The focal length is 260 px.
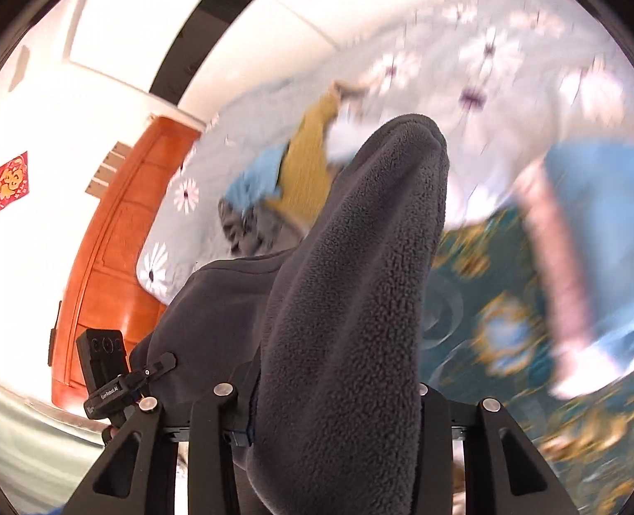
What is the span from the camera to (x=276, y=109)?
3.143 ft

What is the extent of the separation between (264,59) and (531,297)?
4.961ft

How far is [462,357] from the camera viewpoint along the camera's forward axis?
23.5 centimetres

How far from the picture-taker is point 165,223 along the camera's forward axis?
34.06 inches

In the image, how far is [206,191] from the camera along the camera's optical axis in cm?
90.5

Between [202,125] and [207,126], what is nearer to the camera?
[207,126]

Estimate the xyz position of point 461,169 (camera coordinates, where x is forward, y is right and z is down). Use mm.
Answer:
(295, 198, -125)

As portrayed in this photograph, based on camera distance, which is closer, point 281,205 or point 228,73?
point 281,205

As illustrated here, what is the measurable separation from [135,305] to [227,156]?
74.5 centimetres

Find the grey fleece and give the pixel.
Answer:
[360, 281]

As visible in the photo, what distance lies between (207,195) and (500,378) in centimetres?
100.7

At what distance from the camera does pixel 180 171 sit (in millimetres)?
1009

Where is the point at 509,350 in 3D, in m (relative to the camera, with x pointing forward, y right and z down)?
(0.199, 0.206, 0.095)

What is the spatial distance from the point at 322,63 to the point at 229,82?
64.2 cm

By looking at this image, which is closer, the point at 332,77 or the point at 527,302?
the point at 527,302

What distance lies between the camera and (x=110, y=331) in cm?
22.9

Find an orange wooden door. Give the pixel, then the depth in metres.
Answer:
(112,257), 0.859 metres

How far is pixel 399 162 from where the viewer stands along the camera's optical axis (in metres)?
0.085

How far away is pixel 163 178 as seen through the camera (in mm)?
1115
